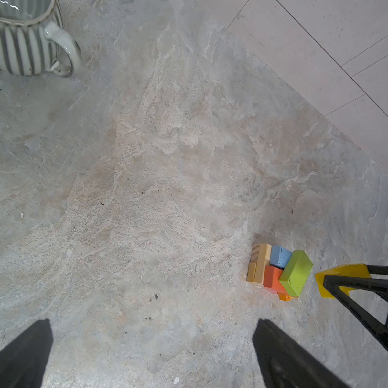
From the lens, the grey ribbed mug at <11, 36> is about 18.2 cm away.
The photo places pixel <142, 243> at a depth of 28.2 cm.
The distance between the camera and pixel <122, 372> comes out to 23.6 cm.
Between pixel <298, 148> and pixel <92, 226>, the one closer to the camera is pixel <92, 226>.
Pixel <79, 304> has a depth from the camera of 22.4 cm.
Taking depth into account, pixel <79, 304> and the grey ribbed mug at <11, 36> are 26.3 cm apart.
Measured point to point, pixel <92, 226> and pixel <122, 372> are 16.6 cm apart.
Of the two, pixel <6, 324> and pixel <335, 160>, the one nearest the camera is pixel <6, 324>.
